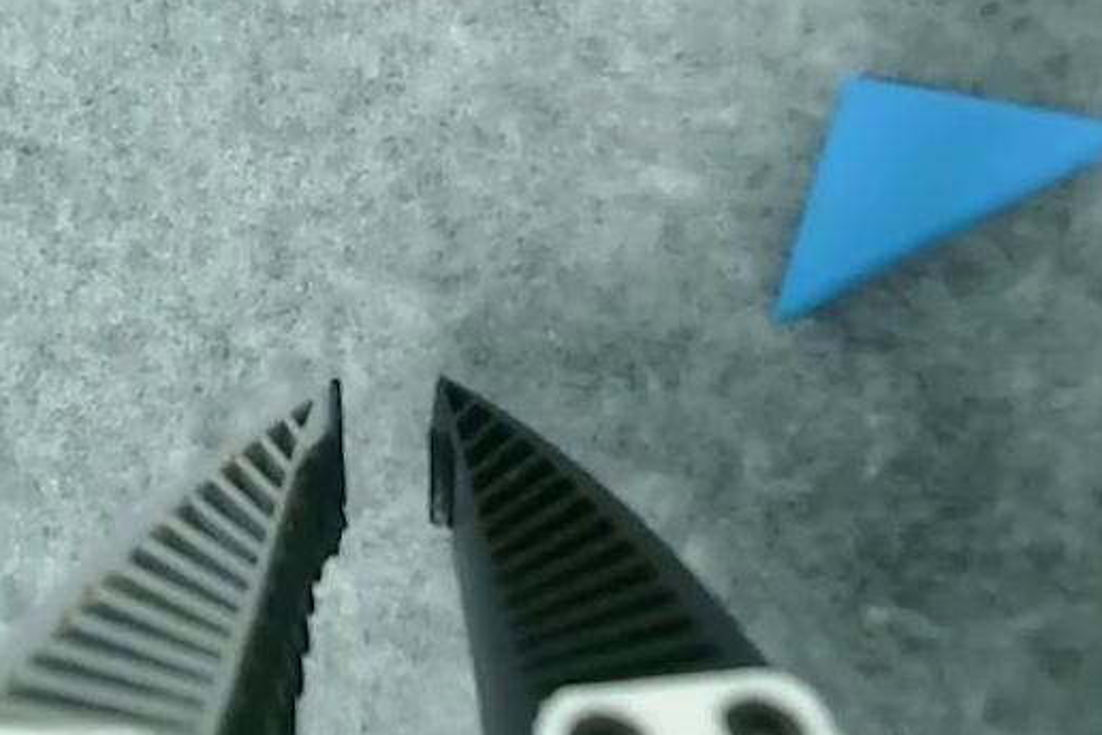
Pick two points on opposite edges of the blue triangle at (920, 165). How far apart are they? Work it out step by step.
True span ≈ 2.1 cm
Endpoints: (876, 80), (955, 231)
Span in the image = √((955 - 876)² + (231 - 80)²) = 170 px
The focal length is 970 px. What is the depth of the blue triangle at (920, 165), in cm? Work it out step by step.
Distance from the camera = focal length × true span / span in the image = 970 × 2.1 / 170 = 12.0 cm
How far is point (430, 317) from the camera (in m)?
0.138
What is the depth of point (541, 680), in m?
0.079
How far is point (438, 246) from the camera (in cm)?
13.8
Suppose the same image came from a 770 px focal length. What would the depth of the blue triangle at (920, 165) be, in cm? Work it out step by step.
Distance from the camera = focal length × true span / span in the image = 770 × 2.1 / 170 = 9.5 cm
